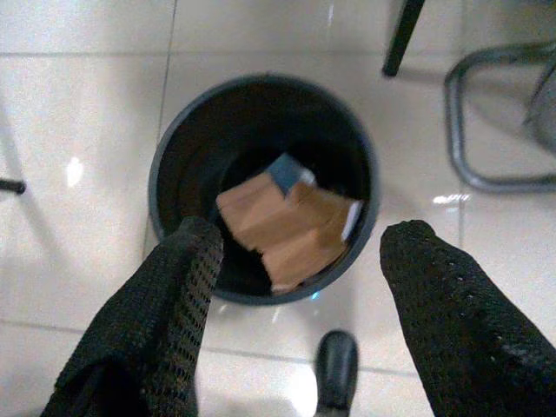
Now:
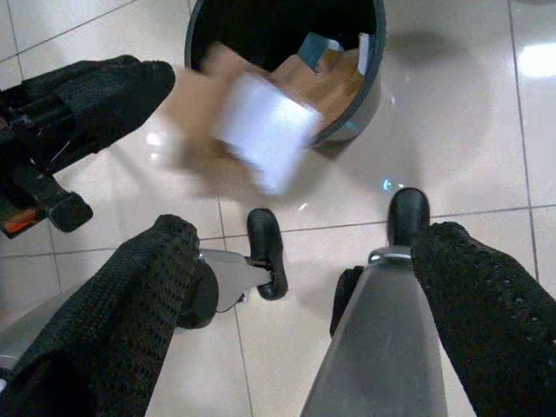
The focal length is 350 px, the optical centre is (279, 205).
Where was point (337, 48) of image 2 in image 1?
[311, 182]
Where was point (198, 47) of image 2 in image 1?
[175, 147]
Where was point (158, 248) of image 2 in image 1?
on the gripper
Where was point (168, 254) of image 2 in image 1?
on the gripper
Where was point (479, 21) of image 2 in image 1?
[436, 196]
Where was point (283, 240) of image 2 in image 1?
[198, 354]
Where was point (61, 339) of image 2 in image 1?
on the gripper
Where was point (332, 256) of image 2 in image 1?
[247, 387]
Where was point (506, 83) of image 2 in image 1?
hidden
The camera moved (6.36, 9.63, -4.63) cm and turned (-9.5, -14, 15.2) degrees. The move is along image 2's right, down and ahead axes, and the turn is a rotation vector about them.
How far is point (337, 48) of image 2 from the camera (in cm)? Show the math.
In image 1: (311, 182)
Lens distortion: small
Without the rotation = (311, 182) rotated by (9.5, 14, -15.2) degrees = (386, 100)
Shift in y = 100 - 48 = 52 px
Pixels from centre = 100 - 205 = -105 px
Depth = (focal length × move down - pixels from centre × move ahead) / shift = (350 × 9.63 - (-105) × (-4.63)) / 52 = (3370.5 - 486.15) / 52 = 2884.35 / 52 = 55.5 cm
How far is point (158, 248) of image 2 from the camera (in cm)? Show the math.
In image 1: it moves with the camera, so can't triangulate
Estimated depth ≈ 7.8 cm
